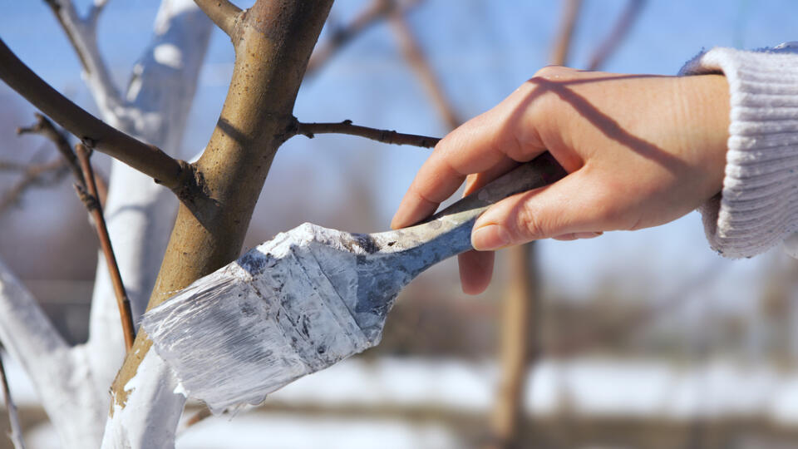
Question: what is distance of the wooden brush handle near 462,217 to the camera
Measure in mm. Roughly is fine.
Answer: 322

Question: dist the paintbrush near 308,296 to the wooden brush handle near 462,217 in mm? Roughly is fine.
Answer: 71

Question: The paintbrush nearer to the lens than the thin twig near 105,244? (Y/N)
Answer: Y.

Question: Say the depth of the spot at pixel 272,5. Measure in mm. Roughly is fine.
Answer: 307

